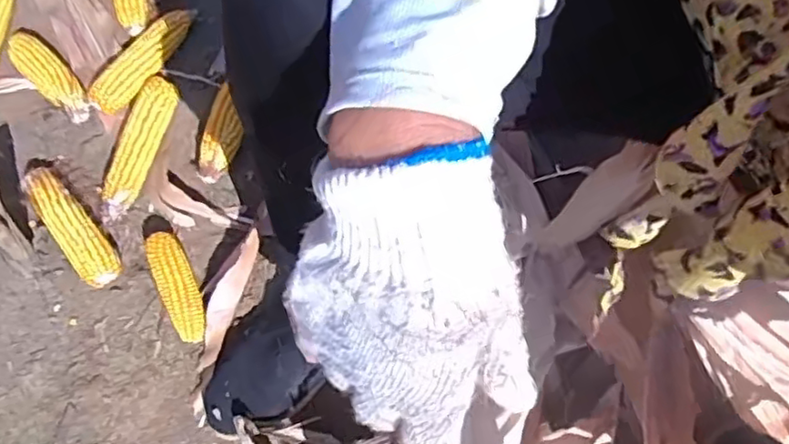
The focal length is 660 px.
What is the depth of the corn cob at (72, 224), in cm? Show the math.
Edge pixels: (30, 167), (111, 283)
Physical size ≈ 16.3 cm
Apparent size = sqrt((111 - 30)^2 + (283 - 167)^2) = 141 px
Depth = focal length * physical size / apparent size = 660 * 16.3 / 141 = 76.3 cm
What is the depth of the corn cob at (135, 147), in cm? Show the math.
Edge pixels: (165, 79), (106, 218)
Physical size ≈ 18.2 cm
Apparent size = sqrt((165 - 106)^2 + (218 - 79)^2) = 151 px
Depth = focal length * physical size / apparent size = 660 * 18.2 / 151 = 79.5 cm
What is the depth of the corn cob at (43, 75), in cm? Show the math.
Edge pixels: (10, 35), (89, 117)
Physical size ≈ 14.2 cm
Apparent size = sqrt((89 - 10)^2 + (117 - 35)^2) = 114 px
Depth = focal length * physical size / apparent size = 660 * 14.2 / 114 = 82.2 cm
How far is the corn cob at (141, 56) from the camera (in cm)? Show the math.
Edge pixels: (187, 9), (97, 108)
Physical size ≈ 17.0 cm
Apparent size = sqrt((187 - 97)^2 + (108 - 9)^2) = 134 px
Depth = focal length * physical size / apparent size = 660 * 17.0 / 134 = 83.7 cm
